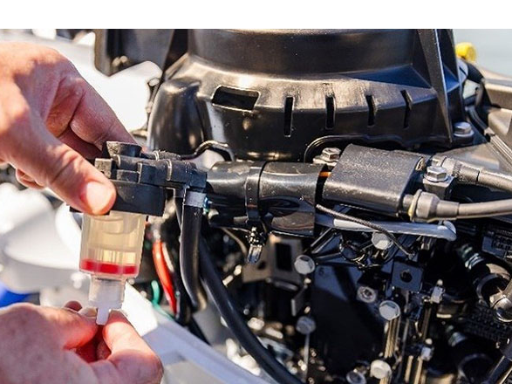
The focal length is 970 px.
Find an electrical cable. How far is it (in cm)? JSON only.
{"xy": [250, 337], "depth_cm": 78.0}
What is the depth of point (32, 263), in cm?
100.4
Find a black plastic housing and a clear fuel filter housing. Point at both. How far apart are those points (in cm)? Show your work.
Black plastic housing: pixel (309, 90), depth ≈ 73.9 cm
Clear fuel filter housing: pixel (111, 257), depth ≈ 68.4 cm
Gap across the image ≈ 19.4 cm
Depth gap = 73.9 - 68.4 = 5.5 cm
Straight-line distance = √(gap across the image² + depth gap²) = √(19.4² + 5.5²) = 20.2 cm
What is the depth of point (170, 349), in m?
0.82
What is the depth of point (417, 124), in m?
0.75
